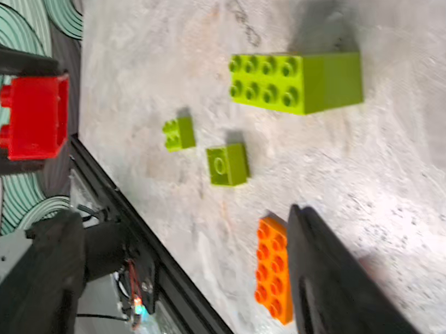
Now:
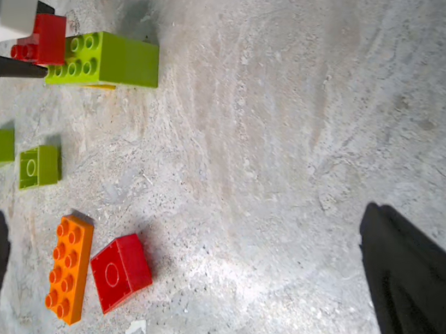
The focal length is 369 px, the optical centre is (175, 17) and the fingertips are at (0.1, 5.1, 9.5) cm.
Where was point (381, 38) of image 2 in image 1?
out of view
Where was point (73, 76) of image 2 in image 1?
[269, 103]
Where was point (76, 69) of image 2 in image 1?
[272, 97]
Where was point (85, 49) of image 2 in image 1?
[280, 76]
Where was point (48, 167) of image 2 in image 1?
[237, 168]
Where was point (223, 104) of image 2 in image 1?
out of view
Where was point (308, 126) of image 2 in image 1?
out of view
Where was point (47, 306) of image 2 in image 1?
[257, 299]
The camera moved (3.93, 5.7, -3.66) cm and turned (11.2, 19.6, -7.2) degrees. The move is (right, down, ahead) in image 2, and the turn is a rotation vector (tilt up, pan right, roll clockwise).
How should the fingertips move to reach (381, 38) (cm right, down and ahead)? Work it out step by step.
Same point in image 1: out of view, so can't triangulate
Depth by eye ≈ 19.1 cm
Right of the camera = (x − centre x) × depth ÷ focal length = (381 − 175) × 19.1 ÷ 369 = 10.7 cm
Down from the camera = (y − centre y) × depth ÷ focal length = (38 − 17) × 19.1 ÷ 369 = 1.1 cm
From the fingertips = (right, down, depth) − fingertips = (10.7, 1.1, 19.1) − (0.1, 5.1, 9.5) = (10.6, -4.0, 9.6) cm
Between the fingers? no
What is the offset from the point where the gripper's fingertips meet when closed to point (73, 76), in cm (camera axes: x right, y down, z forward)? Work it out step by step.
Same point in image 1: (269, 103)
Lens distortion: small
Without the rotation = (269, 103) rotated by (-11.2, -19.6, 7.2) degrees = (126, 185)
Shift in y = 185 − 76 = 109 px
Pixels from centre = 185 − 17 = 168 px
Depth = (focal length × move down − pixels from centre × move ahead) ÷ shift = (369 × 5.7 − 168 × (-3.66)) ÷ 109 = (2103.3 − (-614.88)) ÷ 109 = 2718.18 ÷ 109 = 24.9 cm
Right of the camera ≈ -6.9 cm
Down from the camera ≈ 3.7 cm
From the fingertips = (right, down, depth) − fingertips = (-6.9, 3.7, 24.9) − (0.1, 5.1, 9.5) = (-7.0, -1.4, 15.4) cm
Between the fingers? no
